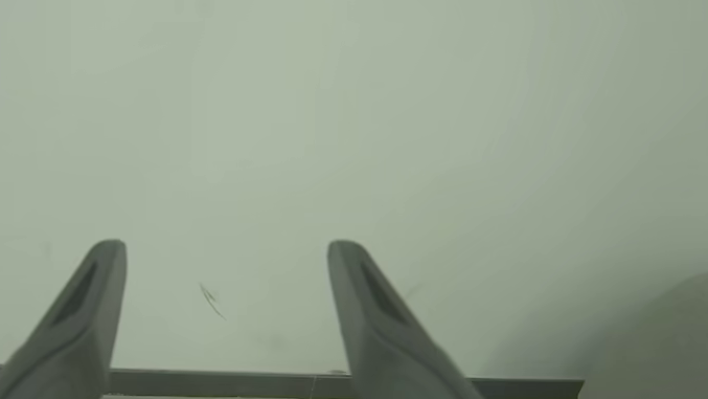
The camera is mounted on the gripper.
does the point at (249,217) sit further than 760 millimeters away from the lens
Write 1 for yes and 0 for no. 0
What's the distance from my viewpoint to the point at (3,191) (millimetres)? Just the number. 498
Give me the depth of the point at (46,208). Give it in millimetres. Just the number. 520
